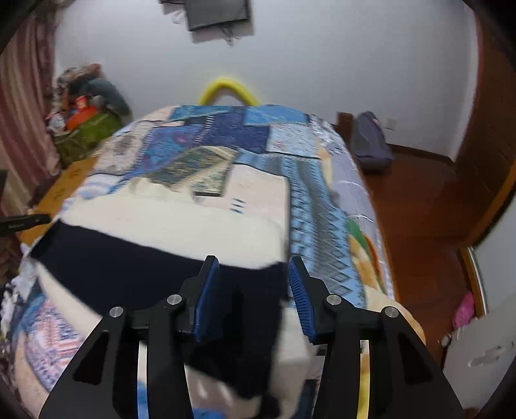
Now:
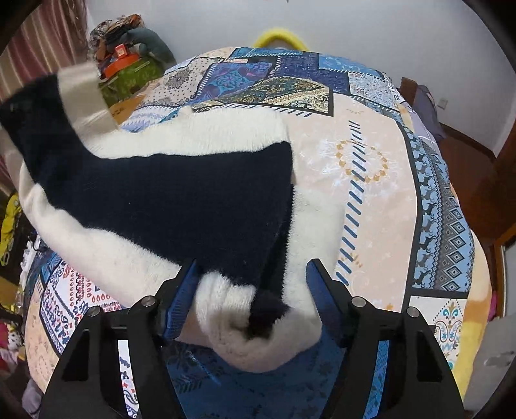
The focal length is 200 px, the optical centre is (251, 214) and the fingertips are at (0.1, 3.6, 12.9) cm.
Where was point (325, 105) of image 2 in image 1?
[220, 183]
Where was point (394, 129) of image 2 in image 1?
[280, 198]
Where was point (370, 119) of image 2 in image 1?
[257, 191]
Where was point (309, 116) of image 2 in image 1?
[199, 201]
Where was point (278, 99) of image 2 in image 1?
[180, 183]
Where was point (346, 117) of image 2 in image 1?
[233, 195]
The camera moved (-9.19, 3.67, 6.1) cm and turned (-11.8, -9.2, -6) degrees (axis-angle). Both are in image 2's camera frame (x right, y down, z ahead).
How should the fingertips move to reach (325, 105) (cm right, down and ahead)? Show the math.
Match in image 1: (220, 183)
Lens distortion: too large to triangulate
Depth ≈ 22.4 cm
Right of the camera ≈ 9.9 cm
Down from the camera ≈ -14.6 cm
From the fingertips = (right, down, depth) - fingertips = (9.9, -14.6, 22.4) - (0.1, 3.6, 12.9) = (9.8, -18.2, 9.5) cm
If I closed now, would that point be between the fingertips? no
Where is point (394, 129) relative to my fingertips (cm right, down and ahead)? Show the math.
Match in image 1: (280, 198)
Lens distortion: too large to triangulate
Depth ≈ 18.2 cm
Right of the camera ≈ 17.6 cm
Down from the camera ≈ -10.5 cm
From the fingertips = (right, down, depth) - fingertips = (17.6, -10.5, 18.2) - (0.1, 3.6, 12.9) = (17.5, -14.1, 5.3) cm
If I closed now, would that point be between the fingertips? no
